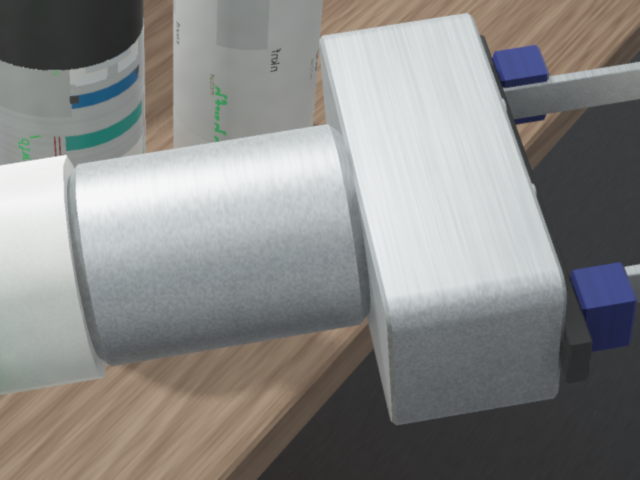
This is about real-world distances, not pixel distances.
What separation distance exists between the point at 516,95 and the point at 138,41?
24.8 centimetres

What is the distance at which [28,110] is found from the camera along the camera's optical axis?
2.091ft

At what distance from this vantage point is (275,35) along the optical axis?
729mm

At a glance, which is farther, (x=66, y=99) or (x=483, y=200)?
(x=66, y=99)

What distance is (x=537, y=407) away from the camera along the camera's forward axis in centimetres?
171.2

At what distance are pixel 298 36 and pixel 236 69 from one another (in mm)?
35

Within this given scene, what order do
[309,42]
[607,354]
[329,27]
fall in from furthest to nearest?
[607,354]
[329,27]
[309,42]

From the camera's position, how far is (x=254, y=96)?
75.0cm

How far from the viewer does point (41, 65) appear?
621mm

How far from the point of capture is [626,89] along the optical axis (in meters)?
0.45

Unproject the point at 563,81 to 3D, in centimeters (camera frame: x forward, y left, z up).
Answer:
(44.5, -7.3, 4.8)

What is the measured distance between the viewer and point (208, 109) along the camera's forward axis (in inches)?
29.94

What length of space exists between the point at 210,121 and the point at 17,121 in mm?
143

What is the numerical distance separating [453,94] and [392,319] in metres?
0.08

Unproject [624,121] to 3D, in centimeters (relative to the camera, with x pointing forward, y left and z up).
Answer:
(214.6, -44.2, 17.2)

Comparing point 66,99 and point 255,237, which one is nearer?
point 255,237

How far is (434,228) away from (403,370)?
3.8 centimetres

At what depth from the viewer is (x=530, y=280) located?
370 millimetres

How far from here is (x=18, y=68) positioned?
2.047 ft

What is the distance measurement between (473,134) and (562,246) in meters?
1.55

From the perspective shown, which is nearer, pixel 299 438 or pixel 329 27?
pixel 329 27

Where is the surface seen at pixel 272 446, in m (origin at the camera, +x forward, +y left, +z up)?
(0.693, 0.022, -0.097)

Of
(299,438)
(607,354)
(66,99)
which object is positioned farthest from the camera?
(607,354)
